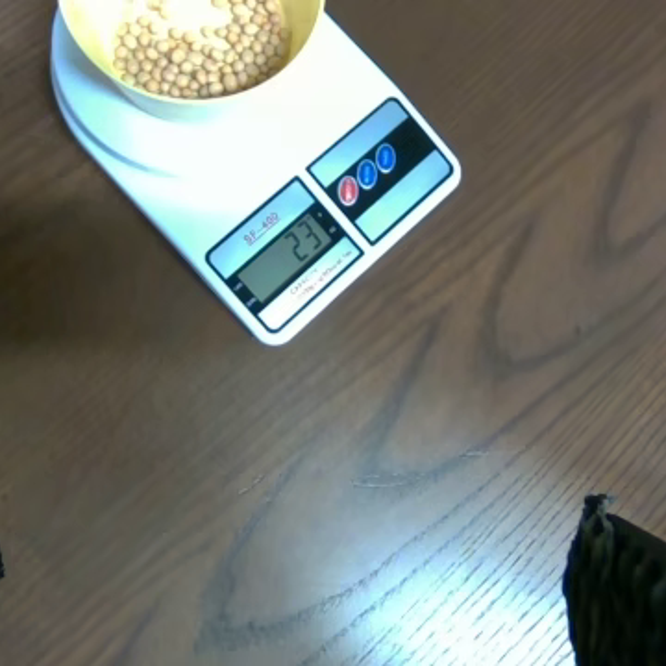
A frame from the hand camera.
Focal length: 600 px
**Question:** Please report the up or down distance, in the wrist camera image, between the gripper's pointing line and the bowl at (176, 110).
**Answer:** 1.7 inches up in the wrist view.

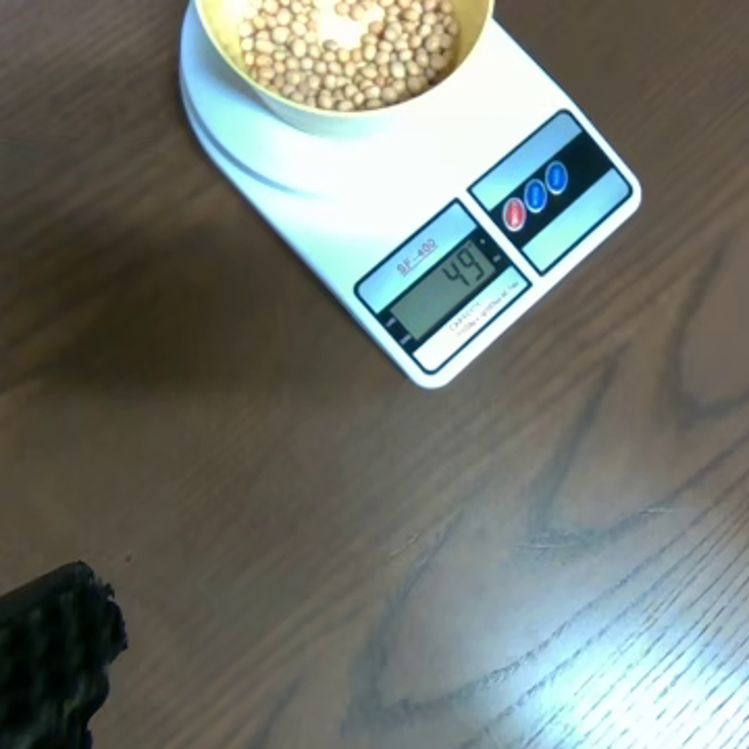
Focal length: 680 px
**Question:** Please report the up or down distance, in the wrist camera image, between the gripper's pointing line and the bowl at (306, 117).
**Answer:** 1.8 inches up in the wrist view.

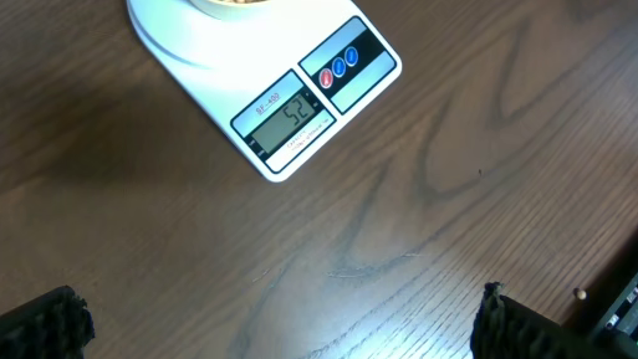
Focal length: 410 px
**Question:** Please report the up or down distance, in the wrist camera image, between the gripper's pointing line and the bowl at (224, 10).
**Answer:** 2.1 inches up in the wrist view.

